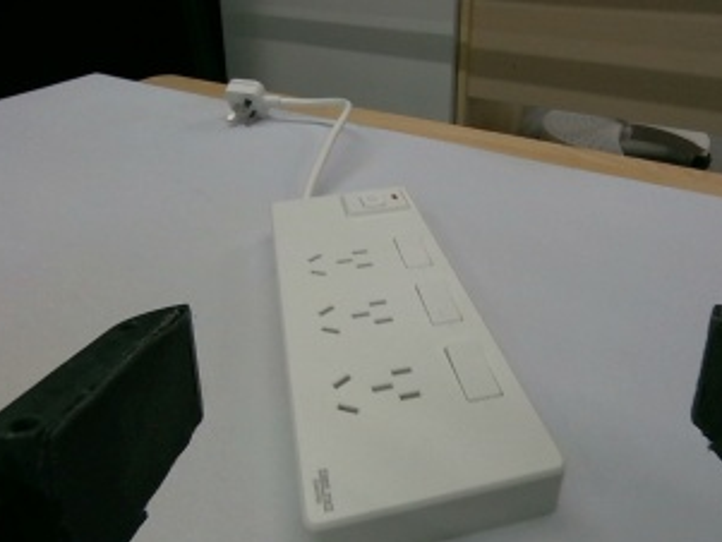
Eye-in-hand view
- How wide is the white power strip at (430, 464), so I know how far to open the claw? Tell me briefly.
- Close to 83 mm.
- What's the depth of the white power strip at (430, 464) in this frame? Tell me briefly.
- Roughly 169 mm.
